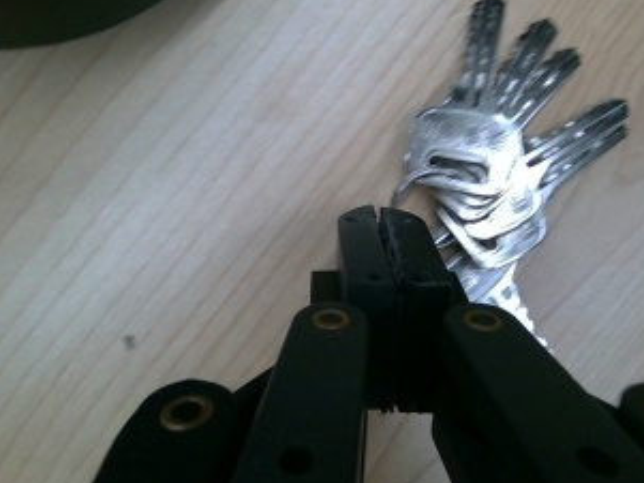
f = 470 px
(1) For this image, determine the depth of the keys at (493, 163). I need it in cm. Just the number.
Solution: 11.0
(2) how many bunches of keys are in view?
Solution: There is one bunch of keys.
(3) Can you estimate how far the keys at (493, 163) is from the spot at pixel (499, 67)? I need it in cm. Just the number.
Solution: 2.5
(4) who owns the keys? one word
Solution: Unknown
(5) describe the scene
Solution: Silver metal keys are lying on a light wood-grain surface, right by the tips of a black gripper. The edge of something dark and curved shows in the top left corner.
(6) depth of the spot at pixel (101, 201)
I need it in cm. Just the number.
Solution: 11.1
